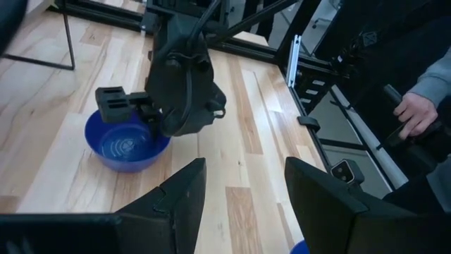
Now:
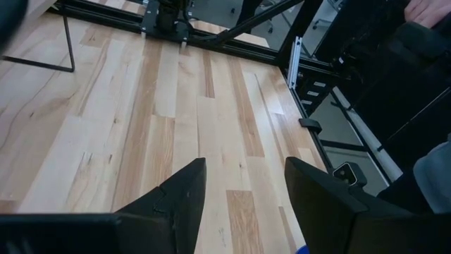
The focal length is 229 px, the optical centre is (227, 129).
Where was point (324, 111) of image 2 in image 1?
[323, 110]
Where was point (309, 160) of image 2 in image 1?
[307, 159]
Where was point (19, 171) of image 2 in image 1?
[20, 168]
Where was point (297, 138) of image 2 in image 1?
[295, 136]
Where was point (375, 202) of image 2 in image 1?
on the gripper
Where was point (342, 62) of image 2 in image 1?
[340, 61]
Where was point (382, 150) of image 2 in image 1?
[381, 149]
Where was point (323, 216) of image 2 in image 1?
on the gripper
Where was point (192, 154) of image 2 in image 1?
[191, 151]
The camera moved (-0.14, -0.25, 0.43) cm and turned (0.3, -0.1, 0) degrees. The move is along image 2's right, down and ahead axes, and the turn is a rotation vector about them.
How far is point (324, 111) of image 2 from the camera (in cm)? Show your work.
Same point in image 1: (323, 110)
Lens distortion: small
Without the rotation = (323, 110) rotated by (-0.3, 0.1, 0) degrees = (323, 111)
Disparity in x = 323 − 324 = -1 px, too small to triangulate
Depth ≈ 256.5 cm
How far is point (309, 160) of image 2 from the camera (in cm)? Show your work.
Same point in image 1: (307, 159)
Lens distortion: small
Without the rotation = (307, 159) rotated by (-0.3, 0.1, 0) degrees = (308, 160)
Disparity in x = 308 − 309 = -1 px, too small to triangulate
Depth ≈ 49.5 cm
